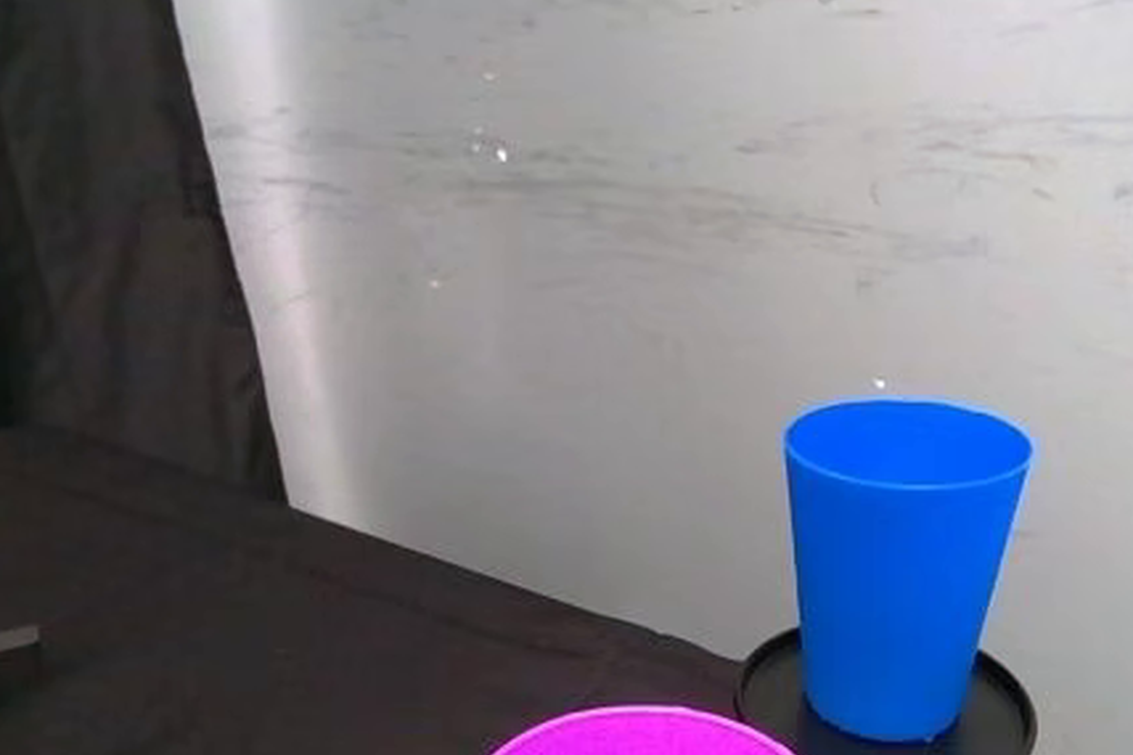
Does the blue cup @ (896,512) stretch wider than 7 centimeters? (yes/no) No.
